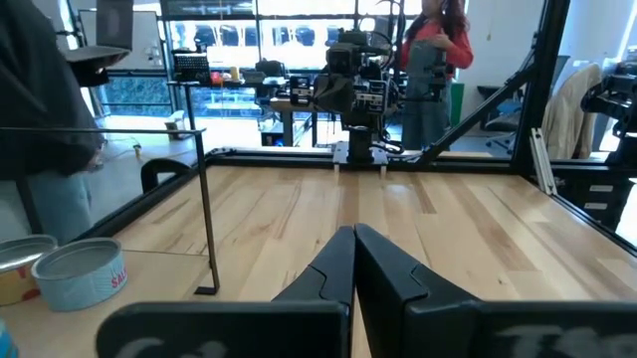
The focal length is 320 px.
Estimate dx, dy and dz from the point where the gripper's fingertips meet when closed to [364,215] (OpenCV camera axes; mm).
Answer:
(62, 36, 431)

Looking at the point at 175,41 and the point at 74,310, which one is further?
the point at 175,41

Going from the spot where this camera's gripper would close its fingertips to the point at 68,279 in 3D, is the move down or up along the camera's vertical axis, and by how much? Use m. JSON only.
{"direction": "down", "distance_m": 0.062}

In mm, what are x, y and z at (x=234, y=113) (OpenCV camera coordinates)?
(-1136, -893, 4199)

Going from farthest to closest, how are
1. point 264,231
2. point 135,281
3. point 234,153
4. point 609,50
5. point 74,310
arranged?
point 609,50
point 234,153
point 264,231
point 135,281
point 74,310

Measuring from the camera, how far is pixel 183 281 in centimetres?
31.0

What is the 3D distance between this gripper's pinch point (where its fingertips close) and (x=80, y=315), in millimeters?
283

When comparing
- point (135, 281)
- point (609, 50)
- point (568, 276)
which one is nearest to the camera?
point (135, 281)

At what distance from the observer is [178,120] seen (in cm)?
400.3

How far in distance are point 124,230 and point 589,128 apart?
7.763 ft

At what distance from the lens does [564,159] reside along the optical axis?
76.2 centimetres

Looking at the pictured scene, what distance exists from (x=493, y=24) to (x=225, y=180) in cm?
425.4

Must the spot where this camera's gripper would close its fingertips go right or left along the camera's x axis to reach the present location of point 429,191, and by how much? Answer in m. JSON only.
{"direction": "right", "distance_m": 0.204}

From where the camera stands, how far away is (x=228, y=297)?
1.164 ft

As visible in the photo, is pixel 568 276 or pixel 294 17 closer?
pixel 568 276

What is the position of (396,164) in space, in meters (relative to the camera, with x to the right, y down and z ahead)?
(0.175, -0.041, 0.751)

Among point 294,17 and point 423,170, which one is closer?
point 423,170

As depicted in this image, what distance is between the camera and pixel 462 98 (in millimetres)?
4117

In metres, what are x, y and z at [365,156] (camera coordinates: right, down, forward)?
(0.103, -0.059, 0.749)

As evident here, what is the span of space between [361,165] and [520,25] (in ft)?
13.621

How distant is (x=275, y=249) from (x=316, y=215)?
0.115m

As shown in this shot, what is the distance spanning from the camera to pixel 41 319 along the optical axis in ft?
0.866

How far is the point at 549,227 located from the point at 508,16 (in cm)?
421.7

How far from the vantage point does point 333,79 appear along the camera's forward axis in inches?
22.26

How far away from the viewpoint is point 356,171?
752 mm

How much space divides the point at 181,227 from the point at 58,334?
0.830 ft

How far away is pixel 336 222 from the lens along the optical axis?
518mm
